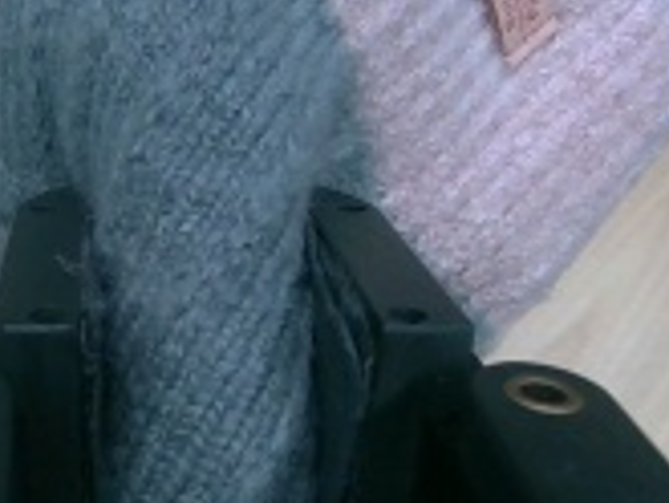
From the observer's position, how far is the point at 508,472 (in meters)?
0.07

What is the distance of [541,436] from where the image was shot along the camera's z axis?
0.244 feet

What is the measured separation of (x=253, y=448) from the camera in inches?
3.48

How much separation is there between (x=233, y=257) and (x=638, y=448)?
0.04 m

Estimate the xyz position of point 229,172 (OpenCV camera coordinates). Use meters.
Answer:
(-0.011, -0.009, 0.095)

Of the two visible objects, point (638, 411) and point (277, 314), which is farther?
point (638, 411)

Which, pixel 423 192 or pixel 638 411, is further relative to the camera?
pixel 638 411

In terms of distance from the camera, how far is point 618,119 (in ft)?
0.51

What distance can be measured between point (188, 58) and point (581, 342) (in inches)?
8.23

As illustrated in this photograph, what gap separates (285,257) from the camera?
96 millimetres

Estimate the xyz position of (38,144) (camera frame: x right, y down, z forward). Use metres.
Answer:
(-0.038, -0.014, 0.110)

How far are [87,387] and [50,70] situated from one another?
42 mm

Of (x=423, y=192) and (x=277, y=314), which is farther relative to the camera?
(x=423, y=192)

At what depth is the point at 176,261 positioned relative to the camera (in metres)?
0.09

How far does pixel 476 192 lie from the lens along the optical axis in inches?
5.41

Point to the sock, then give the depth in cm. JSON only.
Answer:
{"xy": [225, 294], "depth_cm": 9.1}

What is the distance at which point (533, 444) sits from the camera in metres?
0.07

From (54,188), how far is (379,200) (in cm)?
4.5
